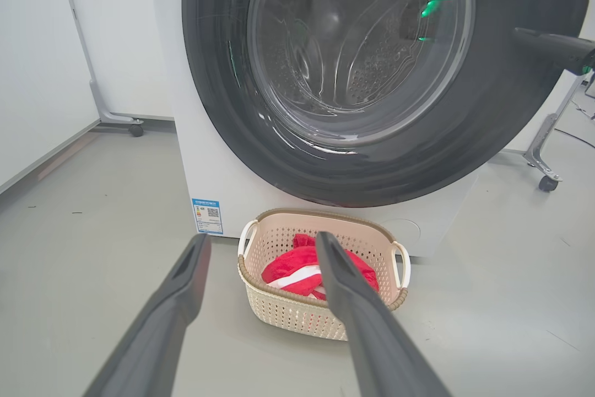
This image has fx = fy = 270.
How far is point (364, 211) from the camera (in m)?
0.541
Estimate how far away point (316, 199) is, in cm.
49.9
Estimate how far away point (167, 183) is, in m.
0.881
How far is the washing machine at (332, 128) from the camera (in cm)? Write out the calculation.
Actual size ~ 53.7 cm
Opposite edges: (177, 128), (523, 128)
Size in pixels = 523 - 177 = 346 px
Depth = focal length * actual size / size in pixels = 270 * 53.7 / 346 = 41.9 cm
